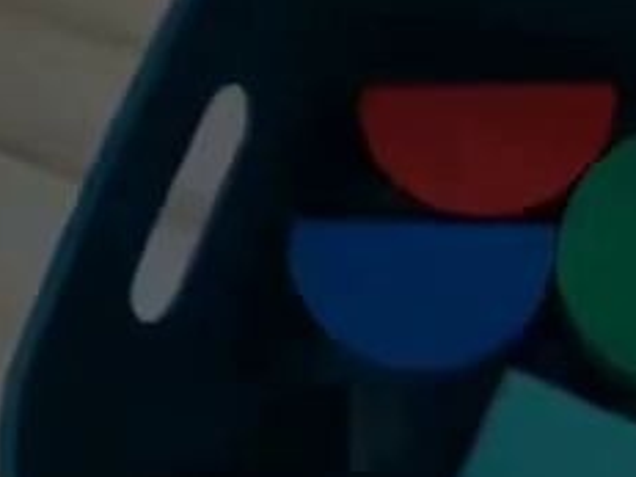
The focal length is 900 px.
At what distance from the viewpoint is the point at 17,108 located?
0.184 meters

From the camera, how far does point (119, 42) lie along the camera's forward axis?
18.3 centimetres

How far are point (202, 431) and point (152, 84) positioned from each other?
5.0 cm

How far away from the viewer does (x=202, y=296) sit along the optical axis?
12.7 centimetres

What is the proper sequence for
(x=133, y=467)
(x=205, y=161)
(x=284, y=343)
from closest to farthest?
(x=133, y=467) → (x=284, y=343) → (x=205, y=161)

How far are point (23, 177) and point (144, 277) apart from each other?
31 mm

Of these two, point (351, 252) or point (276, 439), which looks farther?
point (351, 252)

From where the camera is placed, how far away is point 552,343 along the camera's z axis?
0.129 meters

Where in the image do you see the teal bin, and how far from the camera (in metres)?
(122,238), 0.112 metres

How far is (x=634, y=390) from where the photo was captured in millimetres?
121

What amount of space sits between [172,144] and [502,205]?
46 mm

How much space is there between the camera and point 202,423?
13.0 centimetres

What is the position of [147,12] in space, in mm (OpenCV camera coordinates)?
(-32, -43, 183)

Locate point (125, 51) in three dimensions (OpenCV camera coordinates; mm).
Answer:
(-36, -35, 182)

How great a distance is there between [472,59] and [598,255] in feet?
0.120

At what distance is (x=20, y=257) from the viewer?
0.177 metres

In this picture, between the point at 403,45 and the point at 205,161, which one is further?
the point at 205,161

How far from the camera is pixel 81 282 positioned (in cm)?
10.8
